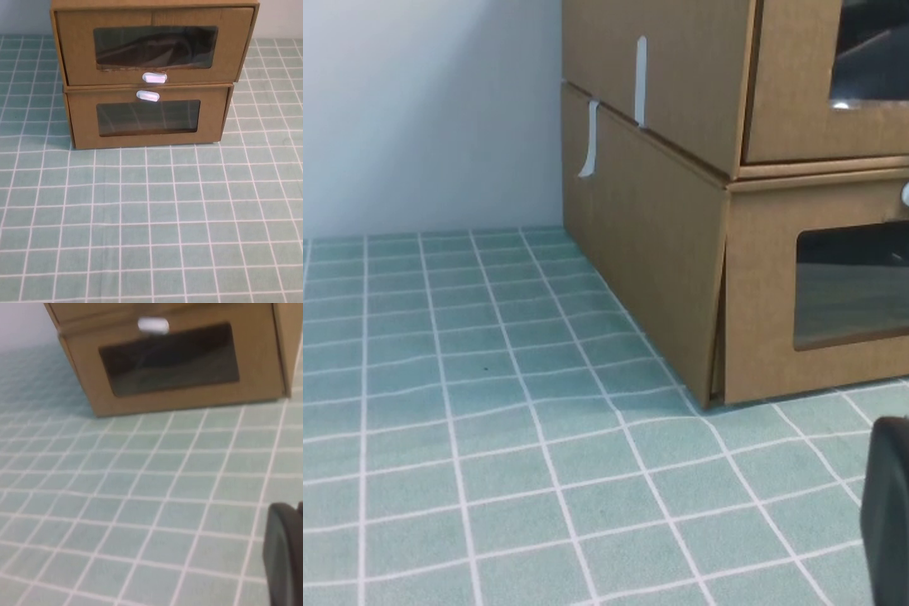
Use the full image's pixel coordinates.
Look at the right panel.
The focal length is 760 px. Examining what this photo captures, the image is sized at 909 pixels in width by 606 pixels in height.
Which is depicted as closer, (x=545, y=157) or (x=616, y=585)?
(x=616, y=585)

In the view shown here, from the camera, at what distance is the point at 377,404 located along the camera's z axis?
0.457m

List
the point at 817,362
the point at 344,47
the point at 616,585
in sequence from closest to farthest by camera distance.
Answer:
the point at 616,585 < the point at 817,362 < the point at 344,47

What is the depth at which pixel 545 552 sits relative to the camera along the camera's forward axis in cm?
34.9

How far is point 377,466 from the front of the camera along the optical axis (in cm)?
40.4

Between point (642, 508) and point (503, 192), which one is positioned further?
point (503, 192)

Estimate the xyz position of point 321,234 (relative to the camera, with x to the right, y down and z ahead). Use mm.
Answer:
(-254, -62, 700)

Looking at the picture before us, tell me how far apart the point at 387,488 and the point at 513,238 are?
14.25 inches

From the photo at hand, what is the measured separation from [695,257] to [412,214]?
361 millimetres

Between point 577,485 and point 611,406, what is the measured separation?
76 mm

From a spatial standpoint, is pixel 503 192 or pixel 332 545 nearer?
pixel 332 545

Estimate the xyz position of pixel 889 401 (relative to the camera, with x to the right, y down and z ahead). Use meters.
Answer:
(0.176, 0.061, 0.471)

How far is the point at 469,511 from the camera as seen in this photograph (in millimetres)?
373

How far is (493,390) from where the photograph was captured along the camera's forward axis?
47.2 cm

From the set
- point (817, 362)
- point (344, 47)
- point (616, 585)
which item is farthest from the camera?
point (344, 47)

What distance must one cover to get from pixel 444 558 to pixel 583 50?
0.413 m

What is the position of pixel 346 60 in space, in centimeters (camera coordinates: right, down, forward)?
(-21.3, -20.0, 64.6)

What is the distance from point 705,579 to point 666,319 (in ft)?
0.645

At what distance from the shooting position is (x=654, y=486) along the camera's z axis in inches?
15.41

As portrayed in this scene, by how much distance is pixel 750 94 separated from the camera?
37.7 centimetres

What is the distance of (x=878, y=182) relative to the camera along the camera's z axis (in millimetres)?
423

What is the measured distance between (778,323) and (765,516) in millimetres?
116

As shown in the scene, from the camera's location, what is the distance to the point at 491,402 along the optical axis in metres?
0.462
